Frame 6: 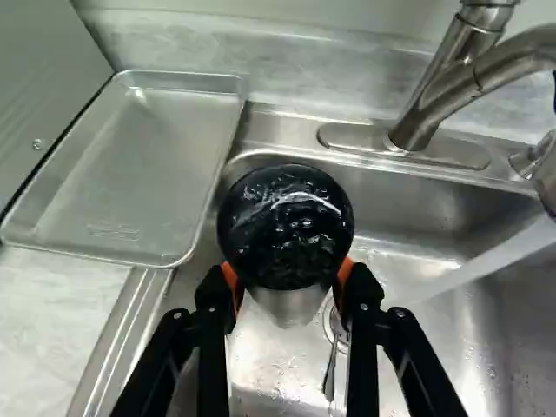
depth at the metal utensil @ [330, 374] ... 0.37 meters
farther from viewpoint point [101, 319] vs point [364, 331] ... Point [101, 319]
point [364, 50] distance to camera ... 0.29 meters
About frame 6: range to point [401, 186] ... 0.33 meters
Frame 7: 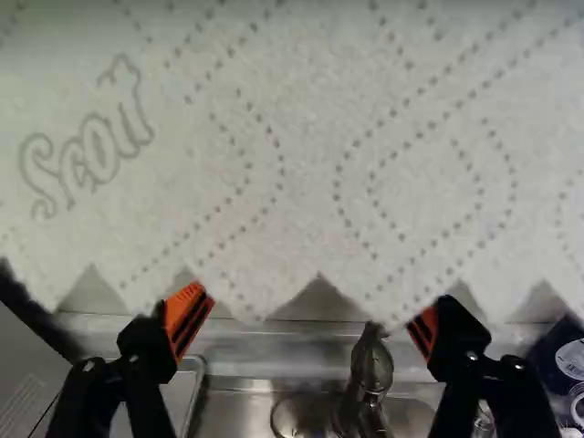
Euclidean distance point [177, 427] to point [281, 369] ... 0.18 meters
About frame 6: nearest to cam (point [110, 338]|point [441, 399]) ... Point [441, 399]
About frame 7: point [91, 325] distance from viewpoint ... 0.37 meters
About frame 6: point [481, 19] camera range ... 0.17 meters
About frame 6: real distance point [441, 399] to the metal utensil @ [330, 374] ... 0.36 meters
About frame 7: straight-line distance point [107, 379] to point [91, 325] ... 0.40 meters
